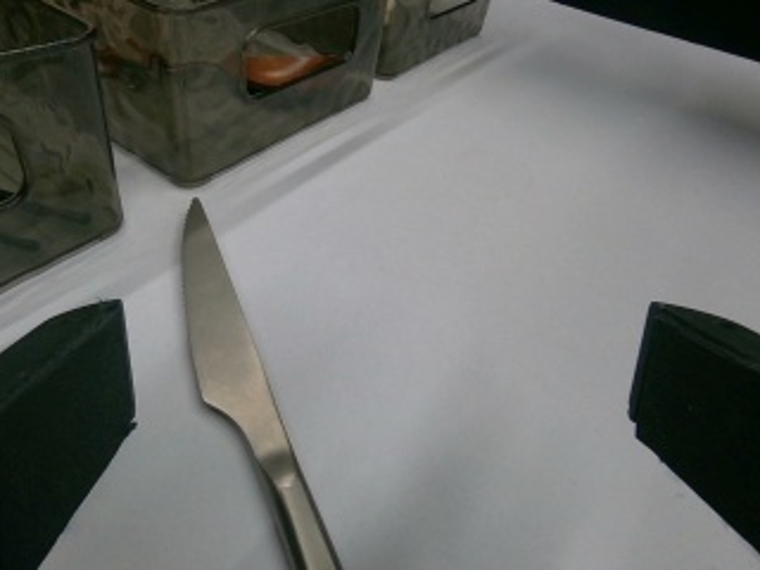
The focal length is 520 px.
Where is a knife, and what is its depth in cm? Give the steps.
Pixel: (231, 376)
Opposite edges: (211, 405), (266, 384)
Apparent span = sqrt((266 - 211)**2 + (405 - 384)**2) = 59 px
True span ~ 1.8 cm
Depth = focal length * true span / apparent span = 520 * 1.8 / 59 = 15.9 cm
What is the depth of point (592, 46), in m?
0.429
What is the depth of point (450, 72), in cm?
35.9
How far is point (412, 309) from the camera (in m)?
0.201
